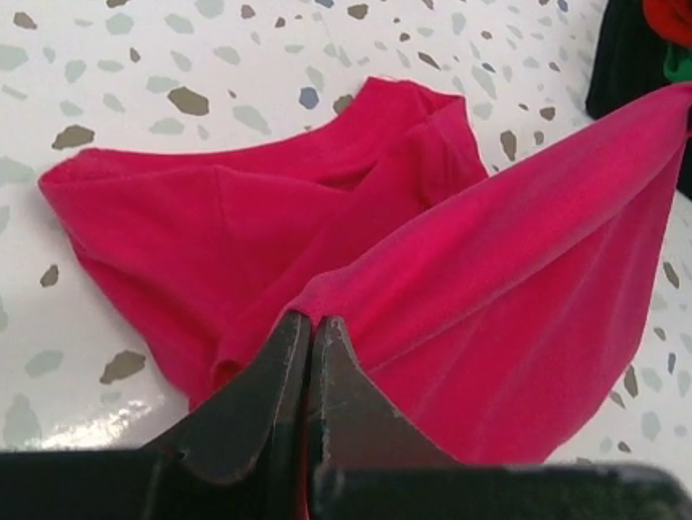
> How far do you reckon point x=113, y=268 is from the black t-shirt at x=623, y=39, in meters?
approx. 0.445 meters
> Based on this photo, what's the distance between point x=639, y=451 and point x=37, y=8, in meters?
approx. 0.406 meters
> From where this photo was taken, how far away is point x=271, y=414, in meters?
approx. 0.088 meters
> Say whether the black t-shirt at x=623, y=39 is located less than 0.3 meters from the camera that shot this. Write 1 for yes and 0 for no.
0
